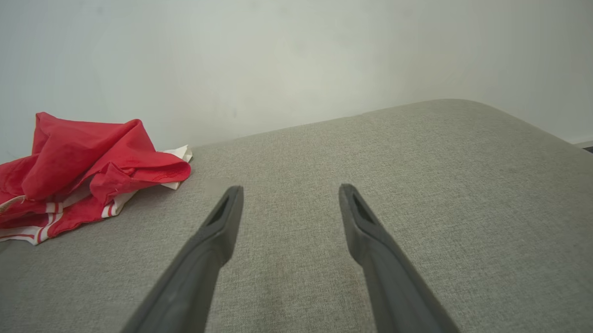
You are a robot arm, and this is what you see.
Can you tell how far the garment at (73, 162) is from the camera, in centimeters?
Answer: around 26.6 cm
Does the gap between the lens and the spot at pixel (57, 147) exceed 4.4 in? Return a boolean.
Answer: true
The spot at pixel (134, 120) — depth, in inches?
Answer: around 12.7 in
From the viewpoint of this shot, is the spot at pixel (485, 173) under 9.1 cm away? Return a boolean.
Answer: false
